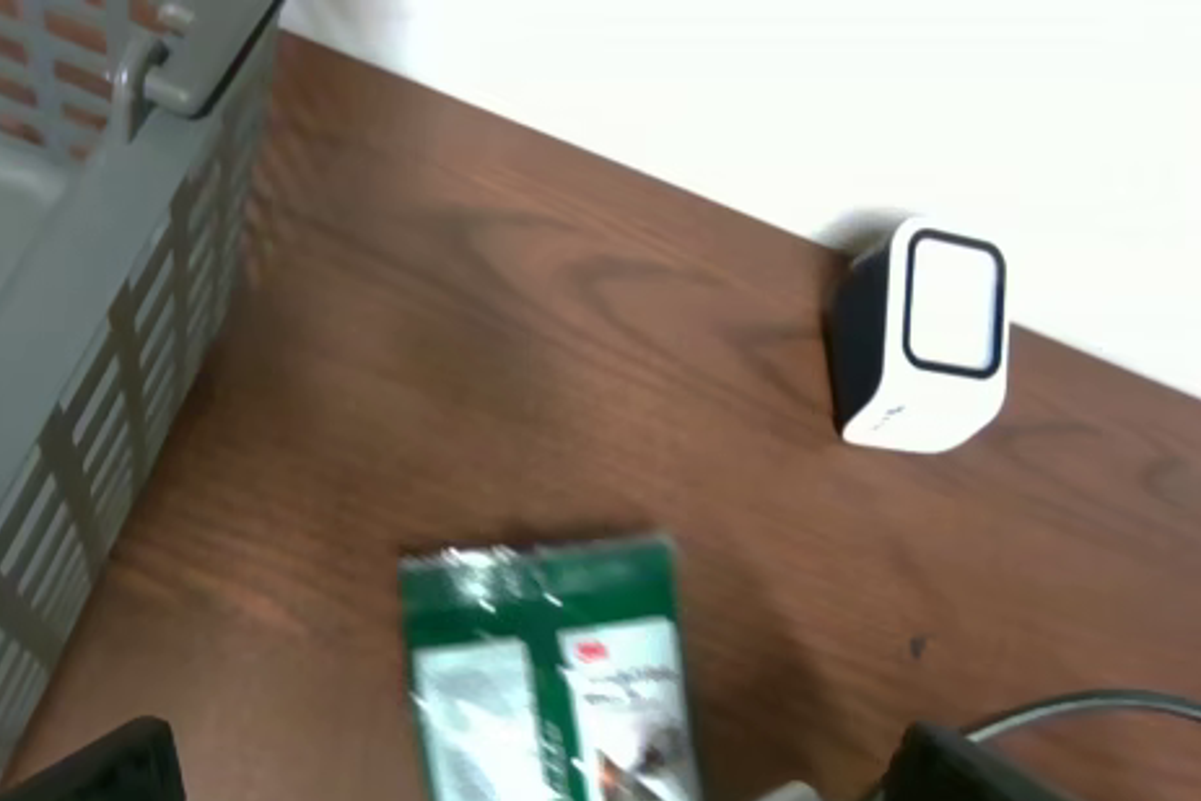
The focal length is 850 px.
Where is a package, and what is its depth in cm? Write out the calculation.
Position in the image: (540, 626)
Endpoints: (425, 757), (688, 726)
Size in pixels = √((688 - 425)² + (757 - 726)²) = 265 px
True size ≈ 13.2 cm
Depth = focal length · true size / size in pixels = 850 · 13.2 / 265 = 42.3 cm
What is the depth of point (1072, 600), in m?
0.544
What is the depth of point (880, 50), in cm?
45.3
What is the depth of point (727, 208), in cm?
57.8
